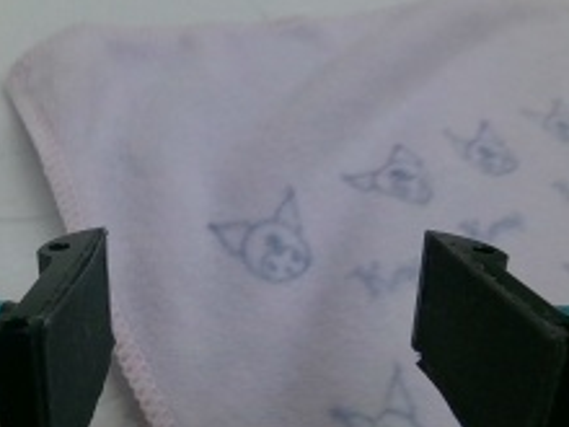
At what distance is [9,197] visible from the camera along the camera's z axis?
0.137 metres

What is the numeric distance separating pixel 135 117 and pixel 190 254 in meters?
0.053

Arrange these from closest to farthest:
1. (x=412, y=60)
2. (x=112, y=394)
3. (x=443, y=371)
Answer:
(x=443, y=371) → (x=112, y=394) → (x=412, y=60)

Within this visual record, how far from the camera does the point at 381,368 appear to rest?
0.143m

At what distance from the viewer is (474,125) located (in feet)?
0.765

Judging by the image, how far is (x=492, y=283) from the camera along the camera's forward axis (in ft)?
0.278

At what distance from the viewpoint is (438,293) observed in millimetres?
97

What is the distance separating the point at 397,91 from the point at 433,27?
2.62 inches

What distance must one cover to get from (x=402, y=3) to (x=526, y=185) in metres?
0.117

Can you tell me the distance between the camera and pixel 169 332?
0.422ft

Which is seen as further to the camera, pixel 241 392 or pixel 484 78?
pixel 484 78

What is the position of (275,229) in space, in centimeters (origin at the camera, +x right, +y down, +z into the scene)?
(-0.3, 0.5, 16.2)

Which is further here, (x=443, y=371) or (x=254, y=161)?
(x=254, y=161)

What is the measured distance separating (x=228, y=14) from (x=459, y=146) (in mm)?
103

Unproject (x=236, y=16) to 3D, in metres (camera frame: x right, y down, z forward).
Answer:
(-0.020, -0.079, 0.230)

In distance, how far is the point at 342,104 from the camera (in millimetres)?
213

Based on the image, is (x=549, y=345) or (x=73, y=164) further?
(x=73, y=164)

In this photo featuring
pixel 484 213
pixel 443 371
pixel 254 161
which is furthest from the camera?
pixel 484 213

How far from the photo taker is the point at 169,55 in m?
0.199

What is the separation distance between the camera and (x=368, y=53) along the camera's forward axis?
0.798 ft

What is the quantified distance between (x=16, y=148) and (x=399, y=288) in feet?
0.375

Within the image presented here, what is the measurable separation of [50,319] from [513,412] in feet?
0.199

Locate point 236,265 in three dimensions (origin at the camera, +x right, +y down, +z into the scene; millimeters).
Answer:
(-13, 14, 148)
